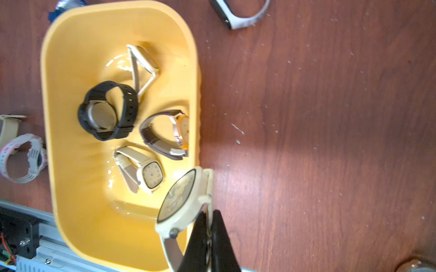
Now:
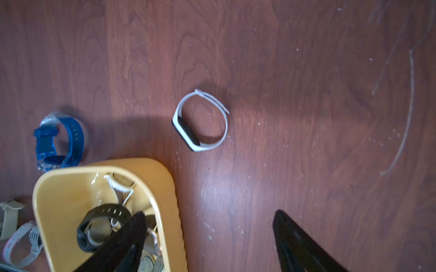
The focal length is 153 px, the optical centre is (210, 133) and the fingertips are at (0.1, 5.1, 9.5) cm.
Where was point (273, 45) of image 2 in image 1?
out of view
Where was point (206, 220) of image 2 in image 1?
[234, 121]
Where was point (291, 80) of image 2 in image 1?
out of view
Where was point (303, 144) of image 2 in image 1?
[353, 17]
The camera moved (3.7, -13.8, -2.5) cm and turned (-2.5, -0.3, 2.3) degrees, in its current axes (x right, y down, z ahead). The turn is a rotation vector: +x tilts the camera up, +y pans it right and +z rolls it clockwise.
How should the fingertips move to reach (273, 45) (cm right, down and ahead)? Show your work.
Match in image 1: out of view, so can't triangulate
Depth by eye ≈ 16.6 cm
Right of the camera ≈ 6.8 cm
Down from the camera ≈ -8.9 cm
From the fingertips = (right, down, depth) − fingertips = (6.8, -8.9, 16.6) − (0.1, 5.1, 9.5) = (6.7, -14.0, 7.1) cm
Between the fingers? no
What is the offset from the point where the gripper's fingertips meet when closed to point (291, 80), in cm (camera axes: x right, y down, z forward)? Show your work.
Match in image 1: out of view, so can't triangulate
Depth by eye ≈ 16.9 cm
Right of the camera ≈ 8.9 cm
Down from the camera ≈ -5.5 cm
From the fingertips = (right, down, depth) − fingertips = (8.9, -5.5, 16.9) − (0.1, 5.1, 9.5) = (8.8, -10.6, 7.4) cm
Between the fingers? no
